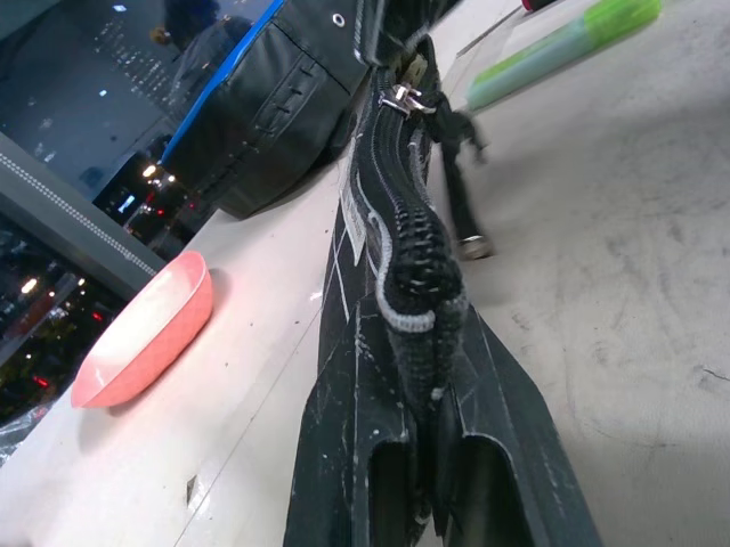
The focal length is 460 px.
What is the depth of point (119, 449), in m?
0.321
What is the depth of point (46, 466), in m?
0.400
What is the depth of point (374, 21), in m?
0.119
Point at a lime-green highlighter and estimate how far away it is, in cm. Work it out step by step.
Position in the image: (566, 45)
Opposite edges: (553, 32), (569, 64)
Span in the image = √((569 - 553)² + (64 - 32)²) = 36 px
Actual span ≈ 2.2 cm
Distance = focal length · actual span / span in the image = 460 · 2.2 / 36 = 28.1 cm
